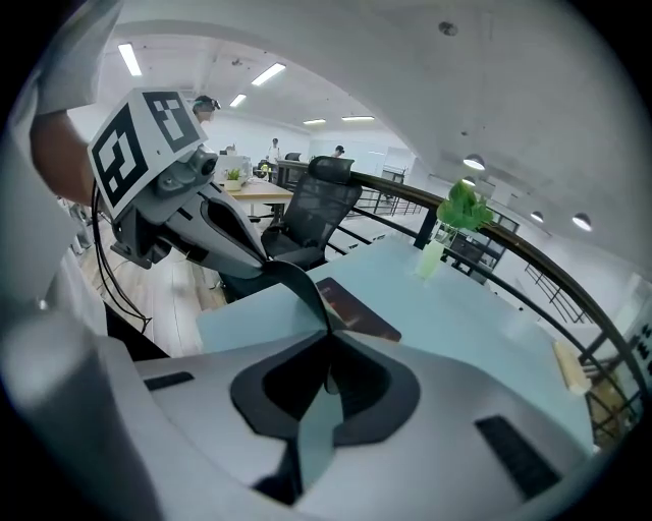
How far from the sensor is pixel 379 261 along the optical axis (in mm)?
465

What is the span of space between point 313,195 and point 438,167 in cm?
619.5

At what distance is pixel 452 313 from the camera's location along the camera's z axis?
0.316m

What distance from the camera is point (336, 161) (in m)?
0.851

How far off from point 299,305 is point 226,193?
0.206 meters

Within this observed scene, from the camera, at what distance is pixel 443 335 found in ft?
0.844

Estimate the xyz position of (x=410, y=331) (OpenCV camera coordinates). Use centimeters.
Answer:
(15.1, 14.4, 25.8)

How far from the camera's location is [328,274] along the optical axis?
35.9 centimetres

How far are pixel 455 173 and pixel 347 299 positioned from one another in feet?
21.674

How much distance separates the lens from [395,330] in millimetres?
255

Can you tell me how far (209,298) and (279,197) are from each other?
95.0 centimetres

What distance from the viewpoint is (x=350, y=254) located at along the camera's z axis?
1.515 ft

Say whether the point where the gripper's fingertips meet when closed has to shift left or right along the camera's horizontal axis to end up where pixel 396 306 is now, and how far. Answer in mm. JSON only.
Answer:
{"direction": "right", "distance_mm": 150}

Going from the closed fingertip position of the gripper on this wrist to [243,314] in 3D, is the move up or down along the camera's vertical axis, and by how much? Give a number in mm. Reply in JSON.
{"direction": "down", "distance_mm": 42}

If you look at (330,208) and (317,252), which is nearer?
(317,252)

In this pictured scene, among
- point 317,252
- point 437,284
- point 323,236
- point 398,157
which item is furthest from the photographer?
point 398,157

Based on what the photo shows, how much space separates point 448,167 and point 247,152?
23.585 feet

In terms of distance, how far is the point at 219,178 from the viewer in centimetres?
99.1

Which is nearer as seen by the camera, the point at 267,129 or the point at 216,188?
the point at 216,188

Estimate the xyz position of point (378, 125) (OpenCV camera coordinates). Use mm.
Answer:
(1495, -4126, 3854)

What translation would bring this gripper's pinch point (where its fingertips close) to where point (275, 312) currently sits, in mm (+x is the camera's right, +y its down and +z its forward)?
(-85, 41, 133)

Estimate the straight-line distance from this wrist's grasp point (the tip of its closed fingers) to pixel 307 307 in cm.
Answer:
16.5

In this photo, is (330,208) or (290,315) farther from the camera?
(330,208)

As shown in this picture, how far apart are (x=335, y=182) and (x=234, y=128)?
19.055 feet

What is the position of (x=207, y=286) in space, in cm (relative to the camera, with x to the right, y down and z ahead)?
(-102.7, 25.0, 106.3)

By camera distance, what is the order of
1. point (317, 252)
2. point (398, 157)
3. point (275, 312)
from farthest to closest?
point (398, 157) → point (317, 252) → point (275, 312)

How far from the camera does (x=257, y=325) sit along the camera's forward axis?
0.696 ft
